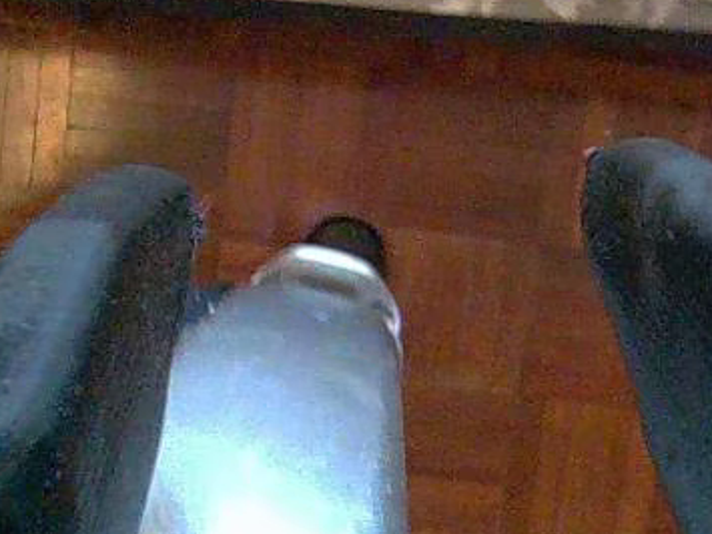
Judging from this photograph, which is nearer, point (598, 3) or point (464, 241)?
point (598, 3)

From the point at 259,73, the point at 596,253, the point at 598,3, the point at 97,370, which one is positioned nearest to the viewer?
the point at 97,370

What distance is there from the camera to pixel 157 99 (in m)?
0.660

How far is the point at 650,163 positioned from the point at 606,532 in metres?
0.702

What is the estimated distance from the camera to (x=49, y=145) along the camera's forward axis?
665 millimetres

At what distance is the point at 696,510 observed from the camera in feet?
0.239

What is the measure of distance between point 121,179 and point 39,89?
2.074 ft

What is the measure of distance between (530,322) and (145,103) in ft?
1.224

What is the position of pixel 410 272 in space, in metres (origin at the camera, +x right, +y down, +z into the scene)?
(0.045, 0.004, 0.684)

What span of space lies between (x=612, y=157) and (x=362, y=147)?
0.579m

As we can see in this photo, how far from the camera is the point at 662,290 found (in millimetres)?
79

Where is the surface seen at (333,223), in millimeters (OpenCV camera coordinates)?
(-19, -36, 659)

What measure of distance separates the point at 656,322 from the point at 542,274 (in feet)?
2.006

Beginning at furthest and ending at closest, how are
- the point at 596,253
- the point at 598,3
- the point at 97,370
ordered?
the point at 598,3 → the point at 596,253 → the point at 97,370

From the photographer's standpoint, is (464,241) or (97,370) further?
(464,241)

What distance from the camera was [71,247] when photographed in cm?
7.0

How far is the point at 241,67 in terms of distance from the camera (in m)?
0.656

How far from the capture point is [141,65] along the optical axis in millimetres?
655

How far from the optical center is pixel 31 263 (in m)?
0.068

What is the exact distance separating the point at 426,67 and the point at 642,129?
7.45 inches

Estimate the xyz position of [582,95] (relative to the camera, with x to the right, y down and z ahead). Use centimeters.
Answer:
(18.6, -14.2, 65.1)

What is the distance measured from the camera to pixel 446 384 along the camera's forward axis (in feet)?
2.275
